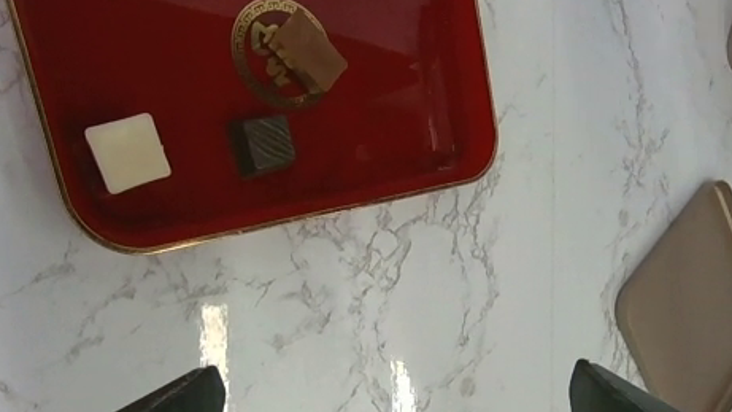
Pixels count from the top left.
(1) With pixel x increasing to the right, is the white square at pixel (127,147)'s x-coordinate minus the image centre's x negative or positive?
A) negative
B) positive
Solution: A) negative
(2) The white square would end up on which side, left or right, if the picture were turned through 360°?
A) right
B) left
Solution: B) left
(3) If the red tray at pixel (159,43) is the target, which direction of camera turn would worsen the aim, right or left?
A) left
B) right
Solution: B) right
